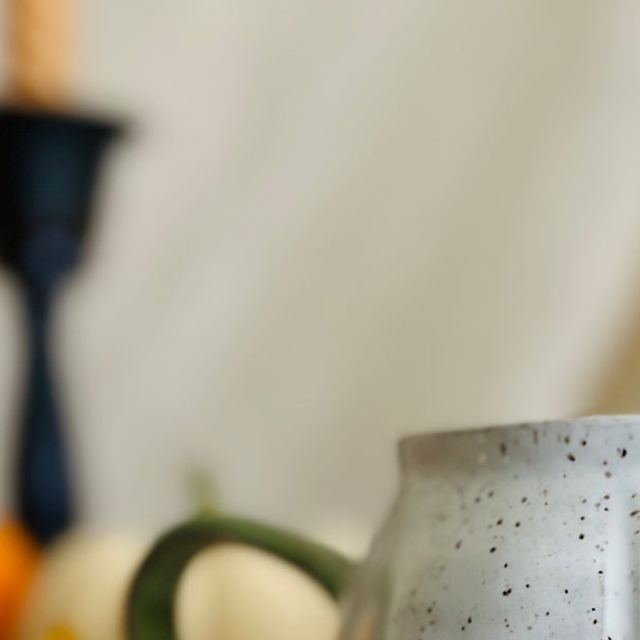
What's the straight distance from the spot at (609, 461) over to the white pumpkin located at (212, 609)?
Answer: About 243 mm.
What's the straight distance from the spot at (357, 246) over to the spot at (347, 159)?
Answer: About 27 mm.
Depth to the white pumpkin located at (212, 609), please.
Answer: About 549 mm.
Depth to the spot at (373, 457), please.
Answer: About 691 mm.
